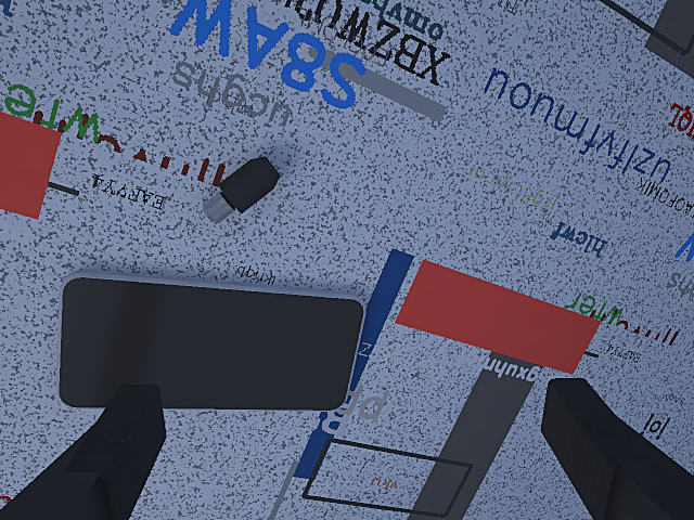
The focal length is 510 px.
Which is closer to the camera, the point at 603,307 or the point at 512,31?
the point at 512,31

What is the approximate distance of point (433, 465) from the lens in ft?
1.174

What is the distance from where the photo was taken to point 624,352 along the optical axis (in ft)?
1.219

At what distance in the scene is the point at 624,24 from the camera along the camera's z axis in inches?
11.39

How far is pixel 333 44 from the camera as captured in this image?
9.92 inches

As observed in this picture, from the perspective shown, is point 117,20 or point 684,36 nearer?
point 117,20

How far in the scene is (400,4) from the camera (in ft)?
0.834

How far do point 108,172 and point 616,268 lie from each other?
31.9cm

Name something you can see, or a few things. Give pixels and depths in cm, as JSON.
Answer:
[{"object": "plug", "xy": [242, 189], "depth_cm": 24.5}, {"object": "phone", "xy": [205, 342], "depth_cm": 27.5}]

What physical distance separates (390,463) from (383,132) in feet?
0.727

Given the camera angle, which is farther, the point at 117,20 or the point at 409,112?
the point at 409,112

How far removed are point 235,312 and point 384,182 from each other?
0.109 meters

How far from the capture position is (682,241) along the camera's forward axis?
352mm

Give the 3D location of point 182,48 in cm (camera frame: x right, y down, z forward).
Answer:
(-7.7, -9.9, 23.5)

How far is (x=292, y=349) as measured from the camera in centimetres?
29.0

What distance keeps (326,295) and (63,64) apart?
16.9cm

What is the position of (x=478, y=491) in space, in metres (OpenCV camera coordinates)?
(0.099, 0.173, 0.378)

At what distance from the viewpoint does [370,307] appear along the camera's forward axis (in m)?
0.304
